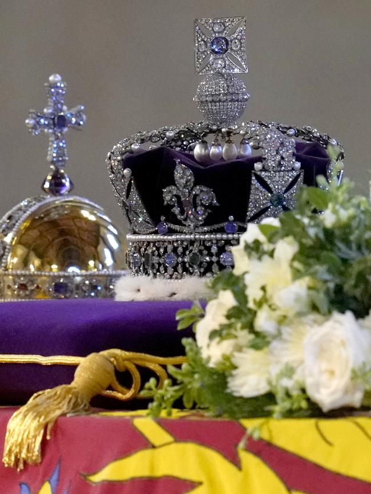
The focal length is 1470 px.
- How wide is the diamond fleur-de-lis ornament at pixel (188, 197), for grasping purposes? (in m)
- 0.053m
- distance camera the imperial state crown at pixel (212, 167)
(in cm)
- 159.6cm
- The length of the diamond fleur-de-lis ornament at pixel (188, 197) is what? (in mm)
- 75mm
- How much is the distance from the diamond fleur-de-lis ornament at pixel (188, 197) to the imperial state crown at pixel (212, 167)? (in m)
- 0.043m
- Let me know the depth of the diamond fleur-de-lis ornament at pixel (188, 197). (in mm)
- 1609mm
